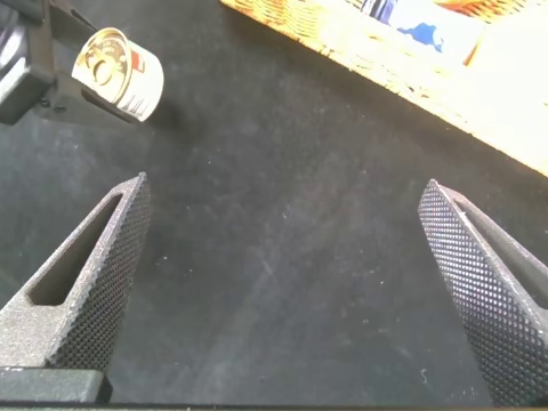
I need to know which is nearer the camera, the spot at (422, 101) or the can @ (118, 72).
The can @ (118, 72)
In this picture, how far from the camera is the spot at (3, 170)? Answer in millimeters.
325 millimetres
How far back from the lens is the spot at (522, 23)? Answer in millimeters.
278 millimetres
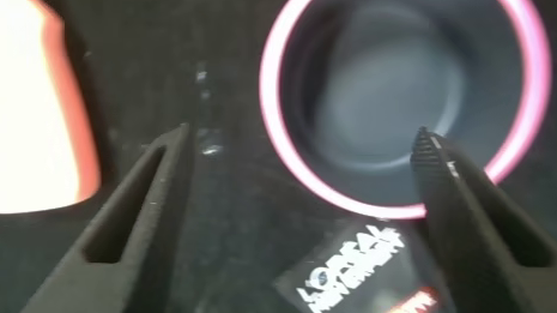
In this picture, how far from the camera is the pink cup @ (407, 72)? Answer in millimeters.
176 millimetres
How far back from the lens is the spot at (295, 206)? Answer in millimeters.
191 millimetres
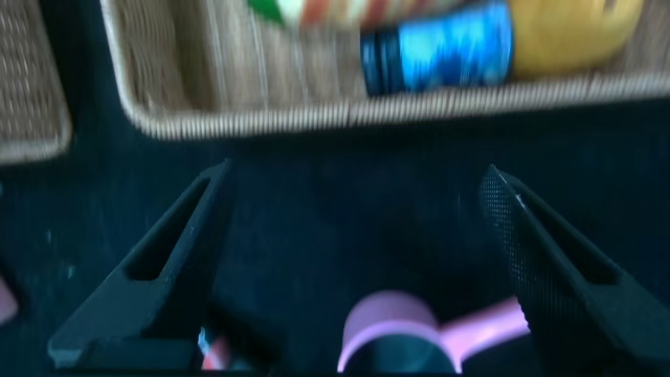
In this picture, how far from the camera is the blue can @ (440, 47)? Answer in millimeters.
191 millimetres
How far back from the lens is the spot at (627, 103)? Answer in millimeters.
240 millimetres
